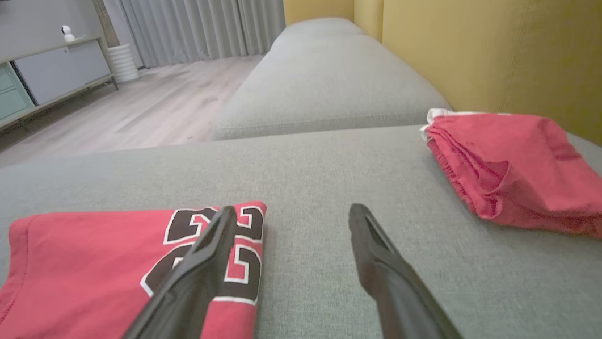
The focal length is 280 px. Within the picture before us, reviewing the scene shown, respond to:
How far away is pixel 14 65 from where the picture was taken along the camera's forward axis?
69.07 inches

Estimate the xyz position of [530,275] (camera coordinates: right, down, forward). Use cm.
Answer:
(16.3, 7.5, 19.5)

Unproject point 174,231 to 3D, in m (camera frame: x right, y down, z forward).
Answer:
(-0.096, 0.047, 0.205)

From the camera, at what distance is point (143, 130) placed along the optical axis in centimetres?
166.7

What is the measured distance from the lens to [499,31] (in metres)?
0.503

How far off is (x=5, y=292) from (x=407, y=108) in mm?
642

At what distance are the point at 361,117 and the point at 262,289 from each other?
0.466 metres

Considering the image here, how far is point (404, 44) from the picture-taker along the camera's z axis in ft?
3.439

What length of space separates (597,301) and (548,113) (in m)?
0.448

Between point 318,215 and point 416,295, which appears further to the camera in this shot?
point 318,215

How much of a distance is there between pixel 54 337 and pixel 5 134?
2770 mm

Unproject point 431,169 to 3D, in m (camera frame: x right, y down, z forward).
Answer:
(0.144, 0.000, 0.315)

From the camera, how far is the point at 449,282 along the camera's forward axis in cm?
19.5

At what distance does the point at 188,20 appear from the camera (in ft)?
11.314

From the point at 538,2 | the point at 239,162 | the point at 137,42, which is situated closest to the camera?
the point at 239,162

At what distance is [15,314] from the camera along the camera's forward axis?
170 millimetres

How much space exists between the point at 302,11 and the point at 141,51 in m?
2.349

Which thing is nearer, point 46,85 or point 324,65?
point 324,65

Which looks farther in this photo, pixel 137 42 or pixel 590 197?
pixel 137 42

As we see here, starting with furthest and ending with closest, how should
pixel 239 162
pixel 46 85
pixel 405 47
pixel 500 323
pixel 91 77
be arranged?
pixel 91 77 → pixel 46 85 → pixel 405 47 → pixel 239 162 → pixel 500 323

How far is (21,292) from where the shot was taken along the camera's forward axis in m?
0.188

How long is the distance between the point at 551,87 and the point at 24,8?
3.339m

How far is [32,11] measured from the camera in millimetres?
2202
